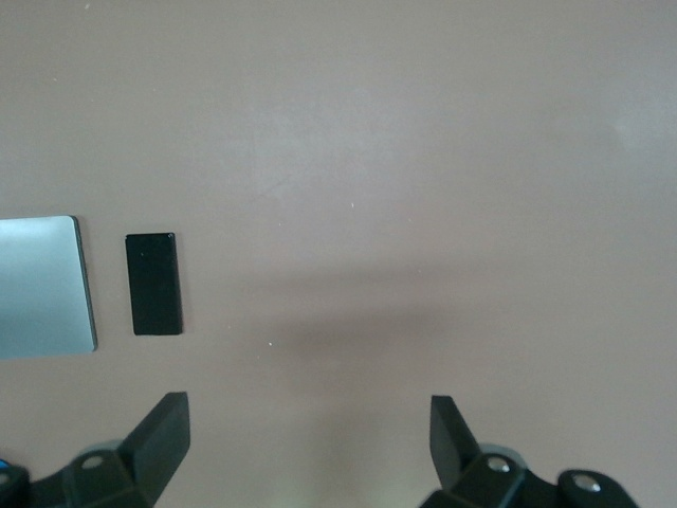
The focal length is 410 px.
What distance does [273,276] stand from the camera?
62.7 centimetres

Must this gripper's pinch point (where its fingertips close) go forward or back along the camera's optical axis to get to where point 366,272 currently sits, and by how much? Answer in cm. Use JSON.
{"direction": "forward", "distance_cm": 46.6}

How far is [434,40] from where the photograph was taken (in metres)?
0.58

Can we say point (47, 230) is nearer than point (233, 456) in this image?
Yes

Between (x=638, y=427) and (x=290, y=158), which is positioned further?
(x=638, y=427)

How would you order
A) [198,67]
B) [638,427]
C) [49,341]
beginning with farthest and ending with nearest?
[638,427] > [49,341] > [198,67]

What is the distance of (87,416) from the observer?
64.9 centimetres

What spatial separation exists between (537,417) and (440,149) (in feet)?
1.52

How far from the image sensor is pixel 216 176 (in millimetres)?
604

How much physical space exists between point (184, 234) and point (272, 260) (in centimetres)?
13.7

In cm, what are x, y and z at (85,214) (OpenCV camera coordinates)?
(-38.3, -6.2, 60.7)

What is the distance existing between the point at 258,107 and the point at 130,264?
303mm

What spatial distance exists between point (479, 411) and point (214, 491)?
45.8 centimetres

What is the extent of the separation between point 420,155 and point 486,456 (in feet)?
1.78

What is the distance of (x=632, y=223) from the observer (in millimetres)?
629

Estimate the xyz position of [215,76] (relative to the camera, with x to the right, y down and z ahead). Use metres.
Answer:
(-0.181, -0.257, 0.585)

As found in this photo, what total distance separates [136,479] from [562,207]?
659 mm

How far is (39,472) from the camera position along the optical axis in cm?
66.0

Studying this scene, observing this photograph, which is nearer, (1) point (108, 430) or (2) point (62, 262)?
(2) point (62, 262)

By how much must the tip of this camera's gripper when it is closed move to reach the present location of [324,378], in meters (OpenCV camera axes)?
(-0.016, 0.135, 0.487)

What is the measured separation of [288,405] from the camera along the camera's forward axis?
65.6 centimetres

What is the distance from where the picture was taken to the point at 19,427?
25.53 inches

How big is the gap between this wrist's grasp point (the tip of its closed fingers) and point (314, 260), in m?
0.47

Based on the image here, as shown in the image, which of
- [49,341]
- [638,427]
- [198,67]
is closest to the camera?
[198,67]

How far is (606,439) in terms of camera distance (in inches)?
26.63

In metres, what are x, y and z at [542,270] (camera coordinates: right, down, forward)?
(0.314, 0.023, 0.636)

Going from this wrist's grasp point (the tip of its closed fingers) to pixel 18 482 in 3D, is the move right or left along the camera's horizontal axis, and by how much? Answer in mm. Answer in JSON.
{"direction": "left", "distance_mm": 70}
